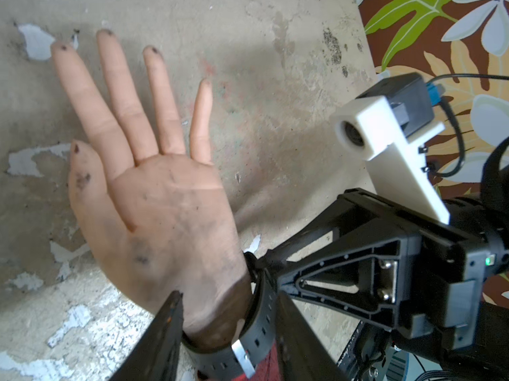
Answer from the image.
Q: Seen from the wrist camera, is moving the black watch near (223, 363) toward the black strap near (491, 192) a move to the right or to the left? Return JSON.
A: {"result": "right"}
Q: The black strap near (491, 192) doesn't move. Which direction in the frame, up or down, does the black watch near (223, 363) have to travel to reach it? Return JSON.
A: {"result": "up"}
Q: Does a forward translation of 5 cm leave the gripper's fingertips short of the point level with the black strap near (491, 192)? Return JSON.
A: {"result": true}
